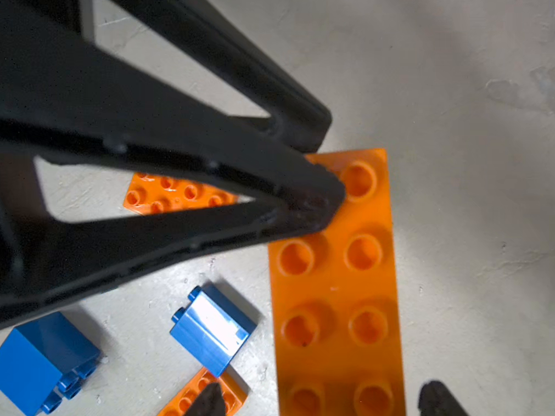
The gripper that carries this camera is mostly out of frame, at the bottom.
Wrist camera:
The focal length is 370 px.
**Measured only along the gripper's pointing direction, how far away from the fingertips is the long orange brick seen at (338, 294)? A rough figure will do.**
About 2 centimetres.

